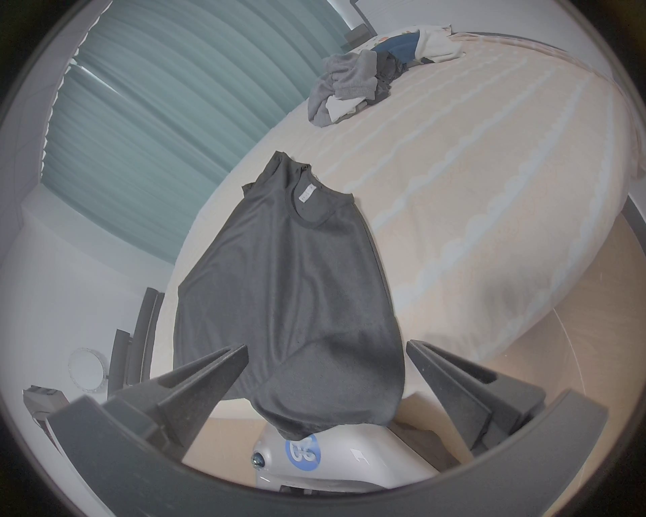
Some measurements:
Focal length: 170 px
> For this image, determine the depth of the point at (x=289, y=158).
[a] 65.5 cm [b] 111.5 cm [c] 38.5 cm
[c] 38.5 cm
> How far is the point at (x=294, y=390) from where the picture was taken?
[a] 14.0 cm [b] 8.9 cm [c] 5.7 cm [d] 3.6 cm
[a] 14.0 cm
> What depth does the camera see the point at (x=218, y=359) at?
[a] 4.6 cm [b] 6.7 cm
[b] 6.7 cm
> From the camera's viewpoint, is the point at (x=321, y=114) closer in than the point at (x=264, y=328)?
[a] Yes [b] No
[b] No
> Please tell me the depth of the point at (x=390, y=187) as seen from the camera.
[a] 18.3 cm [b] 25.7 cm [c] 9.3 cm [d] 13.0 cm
[a] 18.3 cm
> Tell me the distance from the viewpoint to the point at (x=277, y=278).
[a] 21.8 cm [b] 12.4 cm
[a] 21.8 cm
